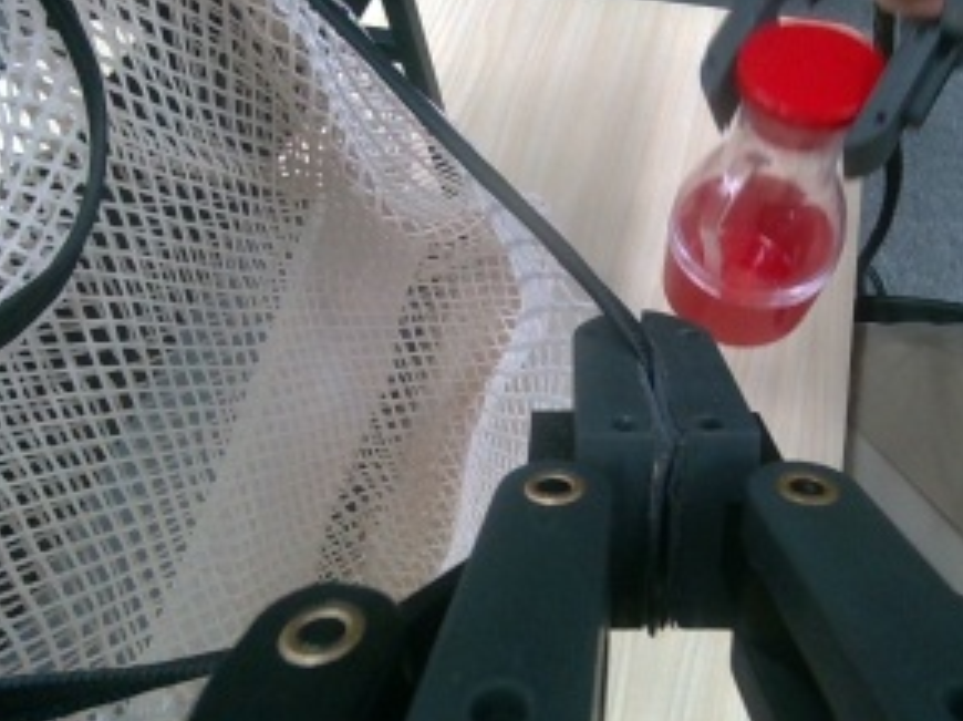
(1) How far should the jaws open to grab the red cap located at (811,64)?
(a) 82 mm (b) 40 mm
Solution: (b)
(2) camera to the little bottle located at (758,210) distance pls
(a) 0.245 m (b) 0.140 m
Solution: (a)
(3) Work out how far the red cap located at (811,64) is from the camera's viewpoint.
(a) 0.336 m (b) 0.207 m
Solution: (b)
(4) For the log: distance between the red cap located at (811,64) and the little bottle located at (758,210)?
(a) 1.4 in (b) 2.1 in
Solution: (b)
